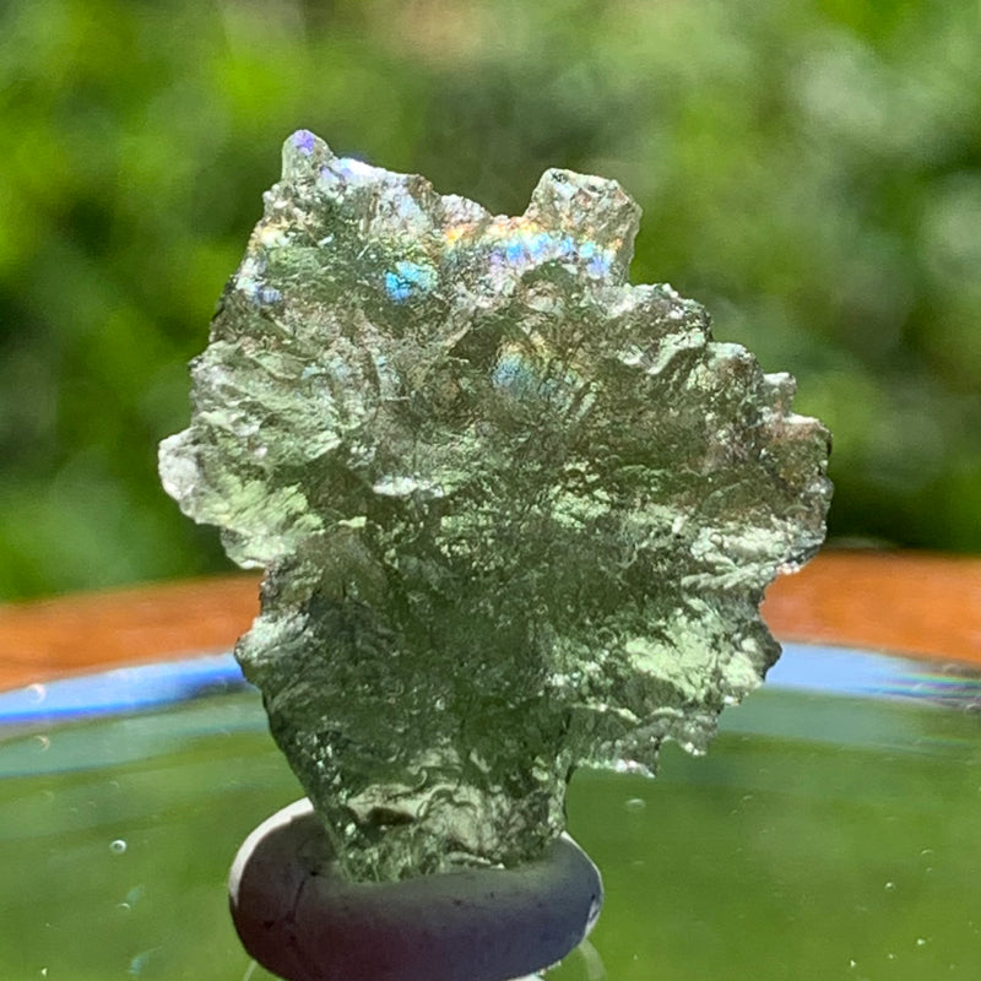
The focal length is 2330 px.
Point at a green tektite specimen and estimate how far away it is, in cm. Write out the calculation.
Position in the image: (486, 505)
Endpoints: (394, 174), (559, 830)
Span in pixels = √((559 - 394)² + (830 - 174)²) = 676 px
Actual span ≈ 1.9 cm
Distance = focal length × actual span / span in pixels = 2330 × 1.9 / 676 = 6.5 cm
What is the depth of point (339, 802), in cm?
6.7
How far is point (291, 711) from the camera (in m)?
0.07
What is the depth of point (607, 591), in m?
0.07
